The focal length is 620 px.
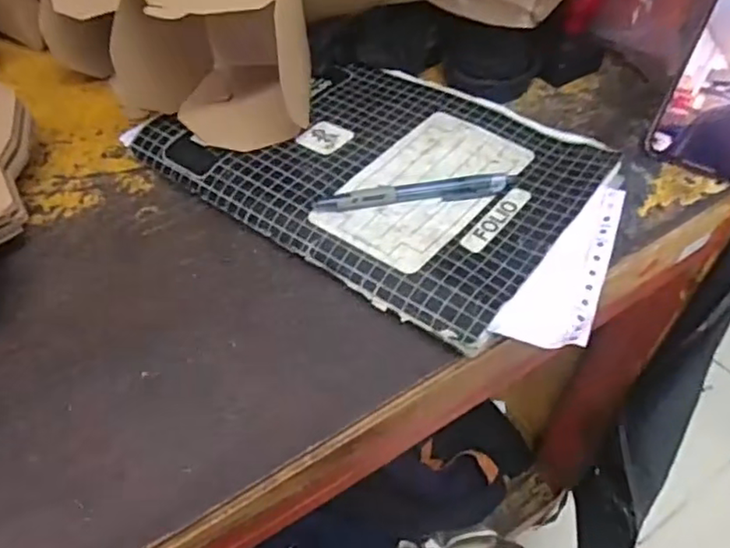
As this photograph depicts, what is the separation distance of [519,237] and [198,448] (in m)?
0.235

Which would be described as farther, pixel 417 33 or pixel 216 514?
pixel 417 33

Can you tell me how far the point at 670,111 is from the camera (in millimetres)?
455

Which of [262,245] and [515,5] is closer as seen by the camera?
[262,245]

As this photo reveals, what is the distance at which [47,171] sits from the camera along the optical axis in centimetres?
47.3

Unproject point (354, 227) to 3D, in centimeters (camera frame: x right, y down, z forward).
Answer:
(-0.8, -3.0, 40.3)

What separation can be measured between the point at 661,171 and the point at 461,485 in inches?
19.88

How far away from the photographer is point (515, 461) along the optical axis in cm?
96.4

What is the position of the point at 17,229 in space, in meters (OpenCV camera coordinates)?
(-0.235, -0.030, 0.404)

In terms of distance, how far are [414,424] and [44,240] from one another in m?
0.284

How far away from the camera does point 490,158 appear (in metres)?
0.458

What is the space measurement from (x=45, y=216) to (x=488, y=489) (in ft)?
2.087

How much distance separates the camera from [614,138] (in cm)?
48.8

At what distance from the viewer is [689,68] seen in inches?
17.18

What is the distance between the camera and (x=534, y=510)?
91.8 cm

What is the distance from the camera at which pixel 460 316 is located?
0.358 meters

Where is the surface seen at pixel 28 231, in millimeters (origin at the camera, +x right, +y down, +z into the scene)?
(-239, -30, 425)

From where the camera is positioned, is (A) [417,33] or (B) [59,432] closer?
(B) [59,432]

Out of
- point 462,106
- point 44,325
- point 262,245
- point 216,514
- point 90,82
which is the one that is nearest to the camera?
point 216,514

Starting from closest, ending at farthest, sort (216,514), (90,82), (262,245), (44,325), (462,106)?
(216,514) → (44,325) → (262,245) → (462,106) → (90,82)

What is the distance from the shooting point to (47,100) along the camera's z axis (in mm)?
543

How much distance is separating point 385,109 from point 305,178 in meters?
0.105

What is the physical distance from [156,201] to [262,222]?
92mm
